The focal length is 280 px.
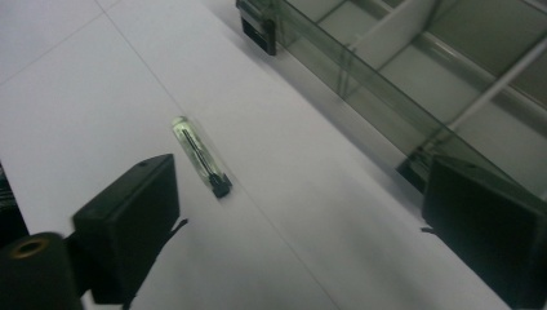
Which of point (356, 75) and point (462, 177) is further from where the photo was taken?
point (356, 75)

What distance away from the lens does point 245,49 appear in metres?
0.172

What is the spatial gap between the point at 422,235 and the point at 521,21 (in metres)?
0.098

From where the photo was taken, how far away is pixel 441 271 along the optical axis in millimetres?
121

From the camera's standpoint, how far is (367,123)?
0.480ft

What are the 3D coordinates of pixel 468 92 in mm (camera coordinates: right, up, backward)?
(100, 32, -142)

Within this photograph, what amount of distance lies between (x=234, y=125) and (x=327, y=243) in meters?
0.079

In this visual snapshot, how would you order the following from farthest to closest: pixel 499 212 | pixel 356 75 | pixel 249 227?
pixel 249 227
pixel 356 75
pixel 499 212

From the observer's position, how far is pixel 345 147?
0.473 ft

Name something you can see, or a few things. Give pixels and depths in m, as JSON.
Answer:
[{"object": "vial", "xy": [200, 165], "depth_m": 0.148}]

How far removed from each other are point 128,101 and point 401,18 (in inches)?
6.18

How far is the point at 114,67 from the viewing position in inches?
7.19

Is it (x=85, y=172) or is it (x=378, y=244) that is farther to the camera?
(x=85, y=172)

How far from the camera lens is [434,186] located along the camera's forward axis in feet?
0.275

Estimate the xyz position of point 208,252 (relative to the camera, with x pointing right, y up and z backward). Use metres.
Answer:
(-0.032, -0.048, -0.138)

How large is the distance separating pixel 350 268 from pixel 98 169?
0.146m

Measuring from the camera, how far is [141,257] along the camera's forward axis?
72 millimetres

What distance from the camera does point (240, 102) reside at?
161mm
